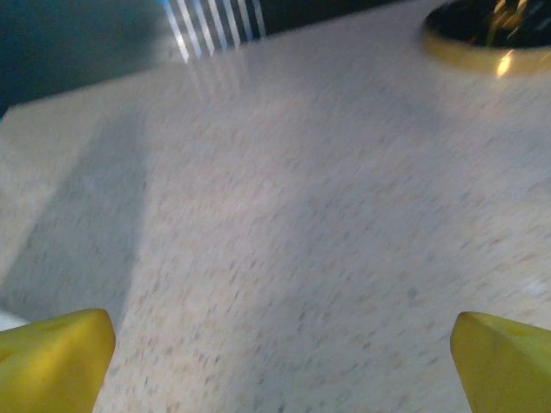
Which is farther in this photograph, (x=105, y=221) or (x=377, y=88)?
(x=377, y=88)

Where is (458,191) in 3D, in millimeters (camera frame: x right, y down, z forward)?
(127, -10, 233)

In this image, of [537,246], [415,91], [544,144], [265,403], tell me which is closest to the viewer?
[265,403]

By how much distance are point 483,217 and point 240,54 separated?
36.2 cm

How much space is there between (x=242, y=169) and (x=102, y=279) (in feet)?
0.449

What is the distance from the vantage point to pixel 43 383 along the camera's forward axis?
0.223 ft

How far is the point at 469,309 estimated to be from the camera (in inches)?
7.11

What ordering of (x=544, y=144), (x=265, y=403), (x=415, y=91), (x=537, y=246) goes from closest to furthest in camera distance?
(x=265, y=403), (x=537, y=246), (x=544, y=144), (x=415, y=91)

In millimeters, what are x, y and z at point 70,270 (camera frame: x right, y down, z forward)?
(-153, 48, 252)

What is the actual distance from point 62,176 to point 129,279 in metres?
0.170

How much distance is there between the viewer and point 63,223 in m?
0.290

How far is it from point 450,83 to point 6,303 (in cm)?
41.3

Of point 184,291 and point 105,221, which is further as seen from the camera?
point 105,221

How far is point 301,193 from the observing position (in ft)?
0.853

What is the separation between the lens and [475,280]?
19.0 centimetres

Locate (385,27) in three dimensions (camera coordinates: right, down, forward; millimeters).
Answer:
(138, -225, 422)

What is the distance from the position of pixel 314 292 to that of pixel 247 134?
17.8cm

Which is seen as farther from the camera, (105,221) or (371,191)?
(105,221)

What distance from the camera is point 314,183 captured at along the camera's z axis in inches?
10.44

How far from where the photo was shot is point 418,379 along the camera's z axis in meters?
0.163

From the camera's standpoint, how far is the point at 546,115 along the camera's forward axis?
0.267m

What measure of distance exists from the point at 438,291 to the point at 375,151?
0.127m

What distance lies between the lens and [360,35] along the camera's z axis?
0.420 meters
